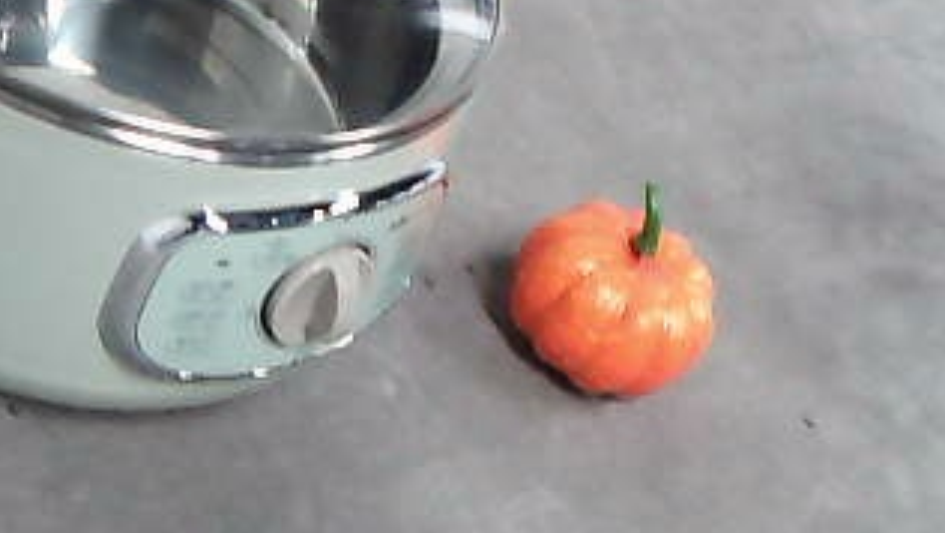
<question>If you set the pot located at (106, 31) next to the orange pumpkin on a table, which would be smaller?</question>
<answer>The orange pumpkin.</answer>
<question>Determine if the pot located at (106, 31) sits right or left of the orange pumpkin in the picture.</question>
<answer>Left.</answer>
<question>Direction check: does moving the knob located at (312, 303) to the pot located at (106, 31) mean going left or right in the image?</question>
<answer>Left.</answer>
